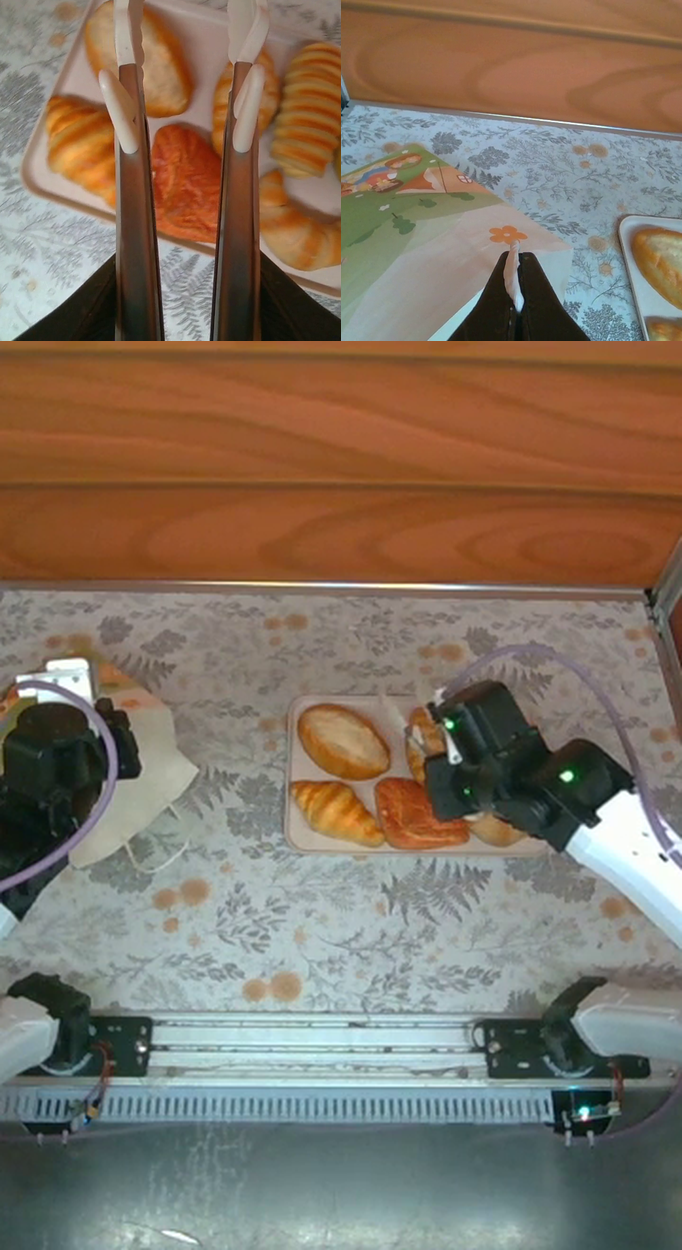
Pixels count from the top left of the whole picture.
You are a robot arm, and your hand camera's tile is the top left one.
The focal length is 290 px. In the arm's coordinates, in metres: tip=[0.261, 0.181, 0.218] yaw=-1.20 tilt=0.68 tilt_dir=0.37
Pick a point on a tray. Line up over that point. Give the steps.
Tray: at (203, 44)
Going straight down, the gripper lands at: (186, 241)
Error right in the image ≈ 0.025 m
Error up in the image ≈ 0.224 m
Image right, in the arm's axes = (cos(yaw), sin(yaw)) = (cos(-1.20), sin(-1.20)) = (0.362, -0.932)
Image up, in the arm's axes = (-sin(yaw), cos(yaw)) = (0.932, 0.362)
Move = error right · image right + error up · image up = 0.025 · (0.362, -0.932) + 0.224 · (0.932, 0.362) = (0.218, 0.058) m
New position = tip + move = (0.261, 0.181) + (0.218, 0.058) = (0.479, 0.239) m
Distance to move = √(0.218² + 0.058²) = 0.226 m
Lined up to begin with (within 0.02 m)? 0.226 ≥ 0.02, so no
